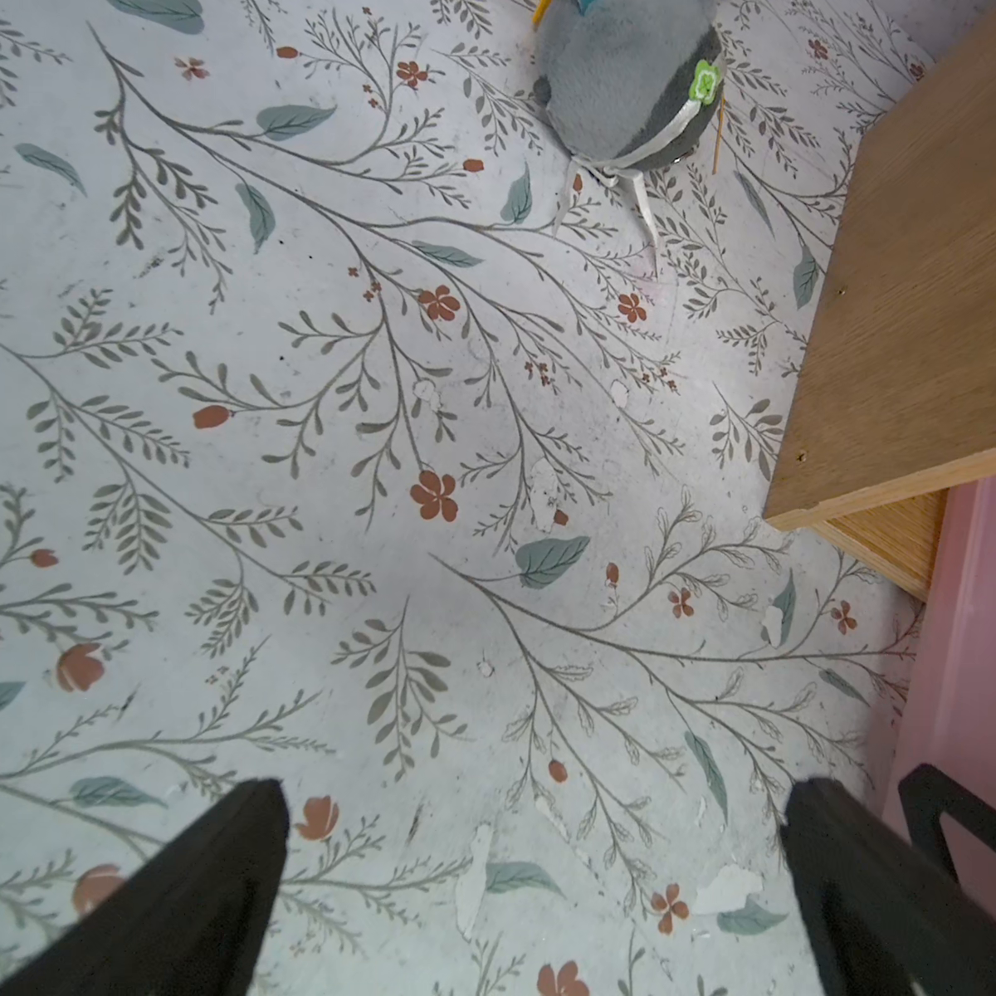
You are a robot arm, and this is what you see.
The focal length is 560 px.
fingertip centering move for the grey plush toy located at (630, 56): 3 centimeters right, then 13 centimeters up.
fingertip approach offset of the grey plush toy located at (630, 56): 19 centimeters.
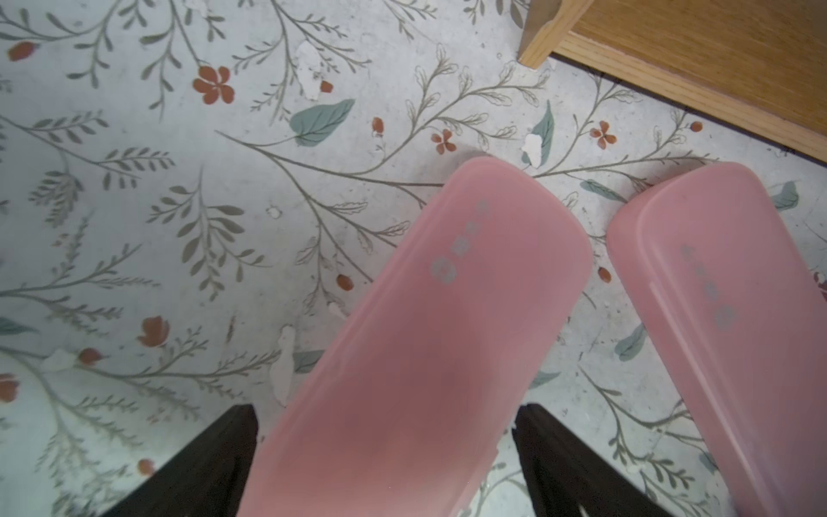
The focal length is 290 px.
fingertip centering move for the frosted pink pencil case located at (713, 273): 16 centimeters right, then 2 centimeters up.
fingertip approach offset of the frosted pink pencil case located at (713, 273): 6 centimeters.
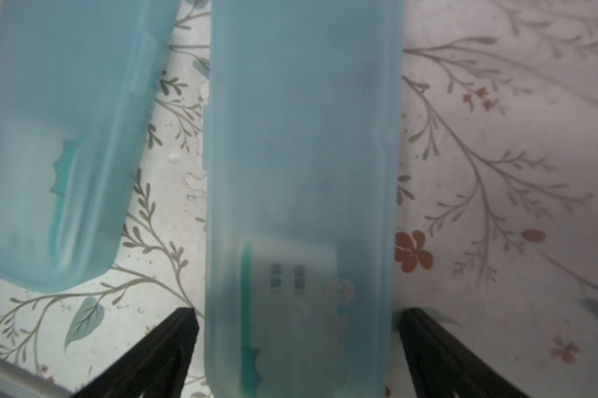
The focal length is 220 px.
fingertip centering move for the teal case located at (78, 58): 10 centimeters left, then 9 centimeters up.
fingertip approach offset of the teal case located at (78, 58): 5 centimeters.
